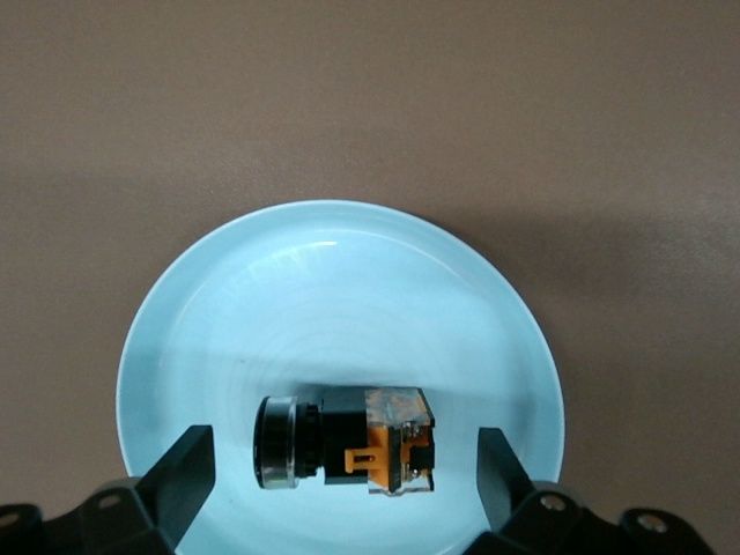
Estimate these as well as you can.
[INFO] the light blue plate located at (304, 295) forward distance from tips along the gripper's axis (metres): 0.030
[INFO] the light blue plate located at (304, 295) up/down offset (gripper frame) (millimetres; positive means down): -54
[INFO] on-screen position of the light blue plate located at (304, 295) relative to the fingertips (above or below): above
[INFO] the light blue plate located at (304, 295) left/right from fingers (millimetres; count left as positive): 19
